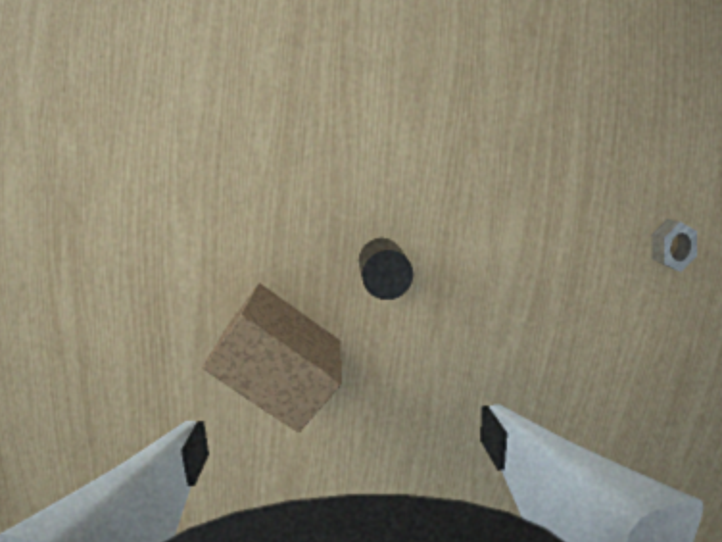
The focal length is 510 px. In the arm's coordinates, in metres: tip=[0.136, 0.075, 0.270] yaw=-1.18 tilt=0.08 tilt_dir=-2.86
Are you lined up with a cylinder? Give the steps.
Cylinder: at (385, 270)
Where the gripper would land: (338, 284)
Gap right in the picture ≈ 0.027 m
Gap up in the picture ≈ 0.017 m
Picture right, in the arm's axes = (cos(yaw), sin(yaw)) = (cos(-1.18), sin(-1.18)) = (0.381, -0.925)
Picture up, in the arm's axes = (-sin(yaw), cos(yaw)) = (0.925, 0.381)
Move = gap right × picture right + gap up × picture up = 0.027 × (0.381, -0.925) + 0.017 × (0.925, 0.381) = (0.026, -0.018) m
New position = tip + move = (0.136, 0.075) + (0.026, -0.018) = (0.162, 0.057) m
Distance to move = √(0.026² + (-0.018)²) = 0.032 m
Lined up (within 0.02 m)? 0.032 ≥ 0.02, so no
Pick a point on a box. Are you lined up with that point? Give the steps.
Box: at (277, 358)
Where the gripper would land: (338, 284)
Gap right in the picture ≈ -0.034 m
Gap up in the picture ≈ -0.022 m
Picture right, in the arm's axes = (cos(yaw), sin(yaw)) = (cos(-1.18), sin(-1.18)) = (0.381, -0.925)
Picture up, in the arm's axes = (-sin(yaw), cos(yaw)) = (0.925, 0.381)
Move = gap right × picture right + gap up × picture up = -0.034 × (0.381, -0.925) + (-0.022) × (0.925, 0.381) = (-0.033, 0.023) m
New position = tip + move = (0.136, 0.075) + (-0.033, 0.023) = (0.103, 0.098) m
Distance to move = √((-0.033)² + 0.023²) = 0.040 m
Lined up (within 0.02 m)? 0.040 ≥ 0.02, so no
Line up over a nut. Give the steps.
Nut: at (682, 248)
Where the gripper would land: (338, 284)
Gap right in the picture ≈ 0.257 m
Gap up in the picture ≈ 0.009 m
Picture right, in the arm's axes = (cos(yaw), sin(yaw)) = (cos(-1.18), sin(-1.18)) = (0.381, -0.925)
Picture up, in the arm's axes = (-sin(yaw), cos(yaw)) = (0.925, 0.381)
Move = gap right × picture right + gap up × picture up = 0.257 × (0.381, -0.925) + 0.009 × (0.925, 0.381) = (0.106, -0.234) m
New position = tip + move = (0.136, 0.075) + (0.106, -0.234) = (0.242, -0.159) m
Distance to move = √(0.106² + (-0.234)²) = 0.257 m
Already lined up (within 0.02 m)? 0.257 ≥ 0.02, so no
